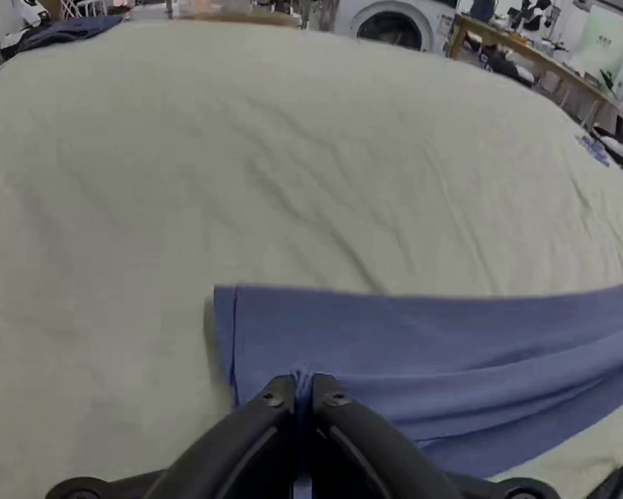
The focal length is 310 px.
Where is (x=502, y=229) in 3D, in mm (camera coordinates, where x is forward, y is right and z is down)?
(330, 234, -23)

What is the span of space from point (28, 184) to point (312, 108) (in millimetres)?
376

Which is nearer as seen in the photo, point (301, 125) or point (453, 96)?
point (301, 125)

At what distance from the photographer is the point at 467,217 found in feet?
1.074

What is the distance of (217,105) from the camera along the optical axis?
370 mm

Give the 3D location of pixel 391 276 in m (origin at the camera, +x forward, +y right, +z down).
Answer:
(0.253, 0.067, 0.023)

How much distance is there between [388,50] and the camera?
79.4cm

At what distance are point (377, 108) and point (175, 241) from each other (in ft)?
1.262

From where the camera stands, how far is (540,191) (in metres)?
0.417

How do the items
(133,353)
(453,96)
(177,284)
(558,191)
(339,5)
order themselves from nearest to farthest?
(133,353), (177,284), (558,191), (453,96), (339,5)

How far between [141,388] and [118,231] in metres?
0.130

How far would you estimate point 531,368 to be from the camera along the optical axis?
171mm

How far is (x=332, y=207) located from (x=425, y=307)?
0.134 metres

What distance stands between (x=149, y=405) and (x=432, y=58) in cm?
114.8

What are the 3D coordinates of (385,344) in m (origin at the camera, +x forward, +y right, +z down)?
(0.174, 0.044, 0.056)

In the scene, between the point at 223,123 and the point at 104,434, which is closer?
the point at 104,434

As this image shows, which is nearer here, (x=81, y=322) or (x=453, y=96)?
(x=81, y=322)

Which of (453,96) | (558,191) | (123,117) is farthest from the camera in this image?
(453,96)

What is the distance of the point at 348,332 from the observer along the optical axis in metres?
0.175

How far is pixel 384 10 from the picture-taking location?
117.3 centimetres

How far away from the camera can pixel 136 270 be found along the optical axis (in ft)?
0.668

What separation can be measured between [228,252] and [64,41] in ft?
2.807

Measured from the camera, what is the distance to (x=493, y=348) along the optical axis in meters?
0.182
